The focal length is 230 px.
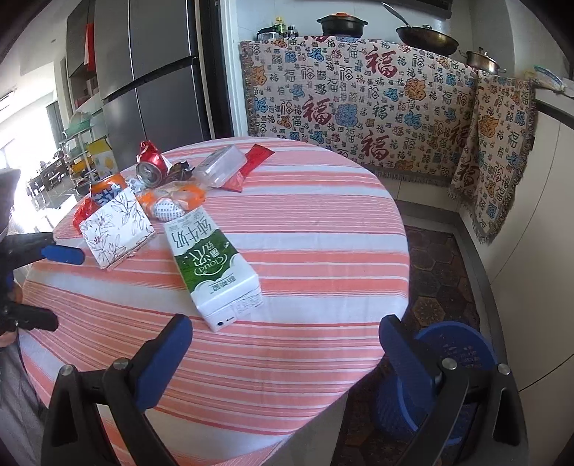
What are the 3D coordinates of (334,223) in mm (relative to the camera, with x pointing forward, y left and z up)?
(256, -54, 11)

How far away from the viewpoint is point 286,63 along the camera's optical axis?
2.280 ft

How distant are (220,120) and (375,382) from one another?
1.097 m

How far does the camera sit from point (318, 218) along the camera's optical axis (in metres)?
0.263

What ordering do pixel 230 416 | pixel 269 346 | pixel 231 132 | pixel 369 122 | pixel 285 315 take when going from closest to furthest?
pixel 230 416, pixel 269 346, pixel 285 315, pixel 369 122, pixel 231 132

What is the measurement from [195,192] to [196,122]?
0.836 m

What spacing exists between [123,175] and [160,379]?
56.4cm

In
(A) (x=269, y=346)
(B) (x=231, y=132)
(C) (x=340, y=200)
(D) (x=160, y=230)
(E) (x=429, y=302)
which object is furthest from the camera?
(B) (x=231, y=132)

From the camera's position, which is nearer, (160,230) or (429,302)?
(160,230)

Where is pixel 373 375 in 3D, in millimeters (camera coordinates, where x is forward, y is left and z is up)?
(480, -233, -375)

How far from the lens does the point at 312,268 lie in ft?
0.667

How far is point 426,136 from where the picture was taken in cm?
72.4

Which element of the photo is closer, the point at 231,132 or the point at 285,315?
the point at 285,315

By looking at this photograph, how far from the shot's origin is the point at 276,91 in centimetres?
78.6

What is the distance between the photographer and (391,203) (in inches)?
11.62

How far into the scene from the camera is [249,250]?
22.5cm

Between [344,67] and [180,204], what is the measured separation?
78.3 cm

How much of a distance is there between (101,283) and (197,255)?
0.482ft

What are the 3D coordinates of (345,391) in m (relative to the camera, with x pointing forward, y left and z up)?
(0.123, -0.041, -0.108)

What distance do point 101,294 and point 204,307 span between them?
155 millimetres

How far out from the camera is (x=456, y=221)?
91.0cm

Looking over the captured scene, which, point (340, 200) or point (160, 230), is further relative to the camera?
point (340, 200)

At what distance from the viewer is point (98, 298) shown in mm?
172
